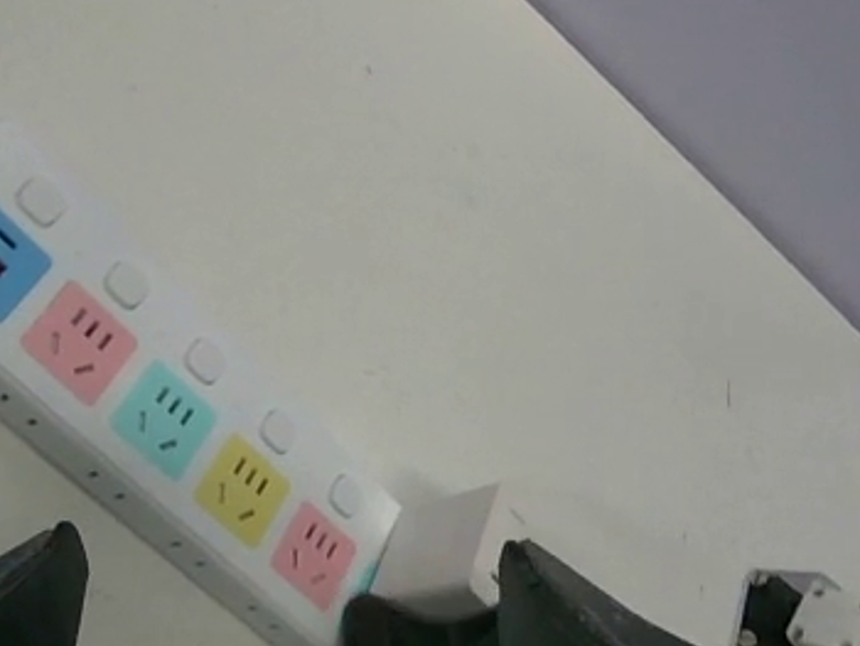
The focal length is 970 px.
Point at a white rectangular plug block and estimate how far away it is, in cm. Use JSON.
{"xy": [3, 271], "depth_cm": 32.7}
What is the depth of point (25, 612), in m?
0.122
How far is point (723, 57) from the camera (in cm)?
62.7
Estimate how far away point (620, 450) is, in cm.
59.1
